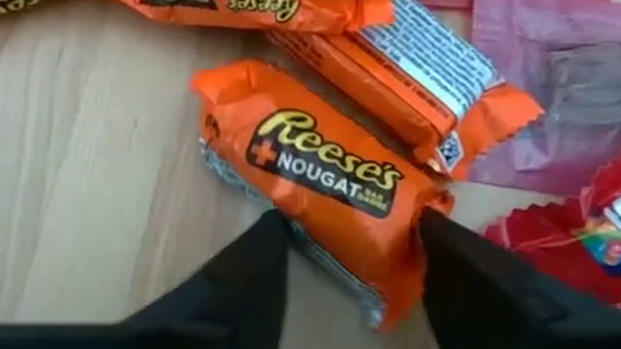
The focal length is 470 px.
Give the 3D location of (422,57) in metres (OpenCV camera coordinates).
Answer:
(0.026, -0.028, 0.108)

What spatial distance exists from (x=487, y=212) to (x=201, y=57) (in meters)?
0.08

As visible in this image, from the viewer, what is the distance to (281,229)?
3.74 inches

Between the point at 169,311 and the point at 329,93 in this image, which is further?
the point at 329,93

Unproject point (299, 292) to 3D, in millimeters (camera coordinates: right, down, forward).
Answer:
(-3, 27, 109)

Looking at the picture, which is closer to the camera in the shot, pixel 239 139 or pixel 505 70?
pixel 239 139

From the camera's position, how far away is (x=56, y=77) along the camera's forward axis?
0.394ft

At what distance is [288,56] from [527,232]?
0.07 m

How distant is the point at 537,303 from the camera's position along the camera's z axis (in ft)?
0.21

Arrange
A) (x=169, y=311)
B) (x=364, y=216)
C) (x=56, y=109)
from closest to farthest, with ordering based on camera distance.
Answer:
(x=169, y=311)
(x=364, y=216)
(x=56, y=109)

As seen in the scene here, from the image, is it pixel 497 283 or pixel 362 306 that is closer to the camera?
pixel 497 283

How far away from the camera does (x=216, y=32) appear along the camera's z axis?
0.13 metres

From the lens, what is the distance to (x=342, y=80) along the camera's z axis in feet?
0.36

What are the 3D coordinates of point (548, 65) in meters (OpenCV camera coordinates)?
(0.063, -0.029, 0.122)

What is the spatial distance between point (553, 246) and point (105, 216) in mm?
103

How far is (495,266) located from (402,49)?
0.179 feet

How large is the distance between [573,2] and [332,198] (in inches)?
3.69

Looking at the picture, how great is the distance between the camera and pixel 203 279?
7.1cm

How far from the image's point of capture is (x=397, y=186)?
9.8cm

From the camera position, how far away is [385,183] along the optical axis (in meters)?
0.10

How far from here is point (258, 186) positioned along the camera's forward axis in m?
0.10

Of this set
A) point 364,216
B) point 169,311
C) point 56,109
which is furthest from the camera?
point 56,109

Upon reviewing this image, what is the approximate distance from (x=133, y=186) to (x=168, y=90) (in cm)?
2.6
